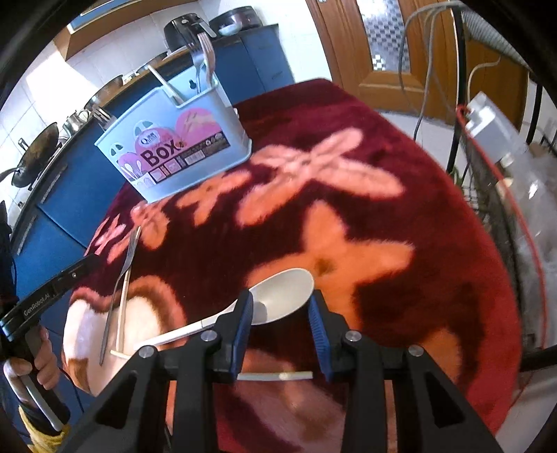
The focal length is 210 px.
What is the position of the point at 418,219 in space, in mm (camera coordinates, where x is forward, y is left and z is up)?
(127, -99, 16)

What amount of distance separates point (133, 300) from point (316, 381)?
0.623 feet

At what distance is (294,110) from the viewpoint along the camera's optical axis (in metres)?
0.305

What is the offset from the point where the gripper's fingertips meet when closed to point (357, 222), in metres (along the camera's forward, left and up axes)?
(0.013, -0.053, 0.050)

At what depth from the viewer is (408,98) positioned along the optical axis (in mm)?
972

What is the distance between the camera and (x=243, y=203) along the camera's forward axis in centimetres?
19.8

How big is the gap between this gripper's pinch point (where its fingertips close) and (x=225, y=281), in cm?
4.9

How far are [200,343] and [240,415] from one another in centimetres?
7.1

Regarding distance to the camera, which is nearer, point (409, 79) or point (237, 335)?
point (237, 335)

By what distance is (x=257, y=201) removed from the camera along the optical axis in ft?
0.627

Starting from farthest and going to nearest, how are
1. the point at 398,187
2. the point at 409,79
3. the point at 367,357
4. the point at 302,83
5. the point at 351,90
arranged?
the point at 351,90 → the point at 409,79 → the point at 302,83 → the point at 398,187 → the point at 367,357

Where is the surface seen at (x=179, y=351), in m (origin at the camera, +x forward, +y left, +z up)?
(0.072, 0.041, -0.045)

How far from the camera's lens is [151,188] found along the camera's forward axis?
27.0cm

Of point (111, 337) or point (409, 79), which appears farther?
point (409, 79)

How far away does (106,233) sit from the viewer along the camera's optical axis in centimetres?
30.5

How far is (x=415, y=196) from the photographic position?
13.8 cm

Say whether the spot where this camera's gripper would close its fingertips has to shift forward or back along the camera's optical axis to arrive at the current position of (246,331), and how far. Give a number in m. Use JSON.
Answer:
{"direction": "back", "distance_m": 0.035}

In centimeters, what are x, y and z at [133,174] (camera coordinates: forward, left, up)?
(24.5, 21.0, 9.7)

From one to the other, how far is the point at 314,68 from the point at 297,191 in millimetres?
1530

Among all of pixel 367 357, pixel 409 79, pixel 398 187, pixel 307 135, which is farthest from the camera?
pixel 409 79

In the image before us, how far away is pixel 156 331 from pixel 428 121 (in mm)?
1673

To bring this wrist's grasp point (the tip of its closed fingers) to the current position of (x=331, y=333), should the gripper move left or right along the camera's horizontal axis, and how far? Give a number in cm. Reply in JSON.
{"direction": "right", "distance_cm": 2.0}

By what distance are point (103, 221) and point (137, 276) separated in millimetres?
286

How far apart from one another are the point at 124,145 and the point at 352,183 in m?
0.277

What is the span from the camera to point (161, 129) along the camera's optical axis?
198 mm

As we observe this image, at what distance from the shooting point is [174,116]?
0.191 metres
